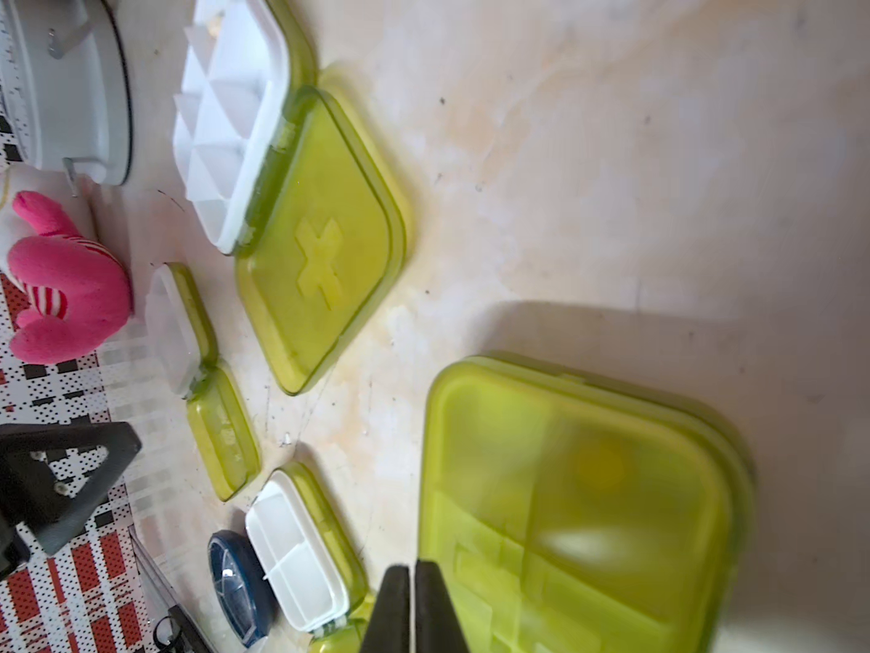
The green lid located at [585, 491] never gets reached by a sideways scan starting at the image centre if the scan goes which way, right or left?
left

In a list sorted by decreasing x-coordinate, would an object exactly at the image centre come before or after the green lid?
after

